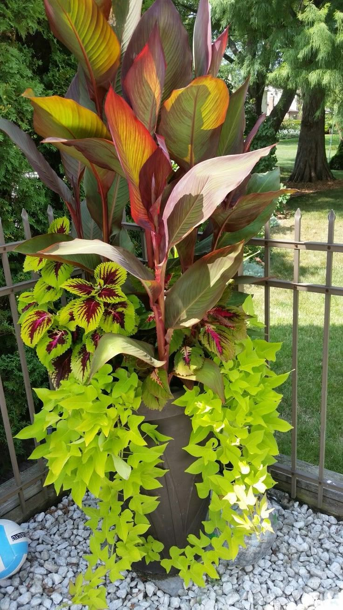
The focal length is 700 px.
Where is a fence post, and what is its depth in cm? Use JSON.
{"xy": [325, 358], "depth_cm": 265.5}
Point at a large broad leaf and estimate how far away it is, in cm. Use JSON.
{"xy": [130, 149], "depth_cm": 195.1}
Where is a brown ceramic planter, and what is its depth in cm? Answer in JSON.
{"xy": [175, 487], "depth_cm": 246.6}
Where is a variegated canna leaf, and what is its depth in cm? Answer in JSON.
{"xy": [194, 120], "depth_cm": 201.4}
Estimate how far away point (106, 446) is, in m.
2.23
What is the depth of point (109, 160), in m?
2.10
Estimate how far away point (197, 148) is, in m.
2.11
